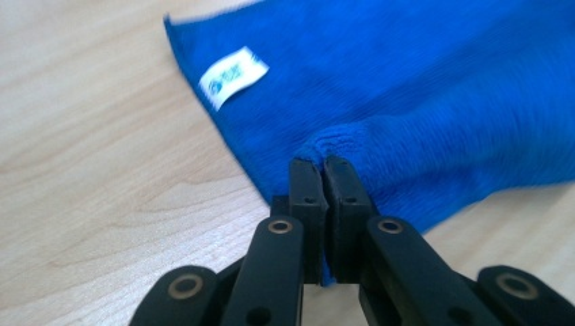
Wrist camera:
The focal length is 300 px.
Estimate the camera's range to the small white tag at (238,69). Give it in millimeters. The small white tag at (238,69) sits about 160 mm away.
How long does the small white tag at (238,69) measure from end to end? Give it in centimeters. Approximately 3.5 cm.
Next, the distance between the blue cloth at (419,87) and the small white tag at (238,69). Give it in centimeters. That's roughly 10.0 cm.
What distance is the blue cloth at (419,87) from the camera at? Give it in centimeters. About 16.2 cm.
